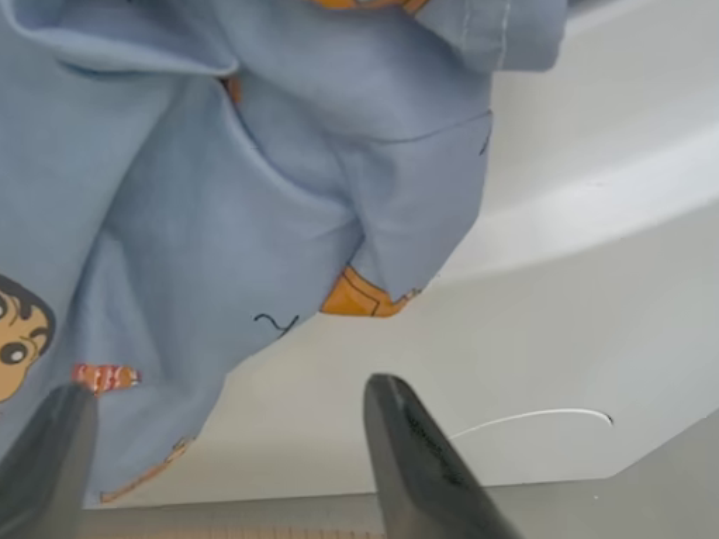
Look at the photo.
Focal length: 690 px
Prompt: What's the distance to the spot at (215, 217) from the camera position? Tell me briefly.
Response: 149 millimetres or so.

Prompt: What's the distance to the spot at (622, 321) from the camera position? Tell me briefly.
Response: 302 millimetres or so.

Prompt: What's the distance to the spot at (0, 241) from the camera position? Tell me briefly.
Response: 143 millimetres or so.

